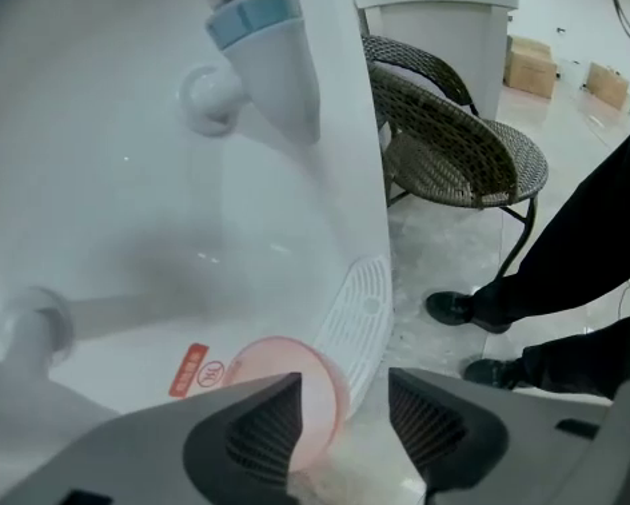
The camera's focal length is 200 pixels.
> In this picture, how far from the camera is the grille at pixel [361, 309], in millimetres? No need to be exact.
208 millimeters
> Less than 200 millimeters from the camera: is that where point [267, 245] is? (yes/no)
yes
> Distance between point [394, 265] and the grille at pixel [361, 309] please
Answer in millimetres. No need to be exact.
574 millimeters
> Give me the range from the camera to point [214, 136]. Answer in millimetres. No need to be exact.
80 millimeters
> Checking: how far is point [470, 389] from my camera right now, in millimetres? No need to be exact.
51 millimeters
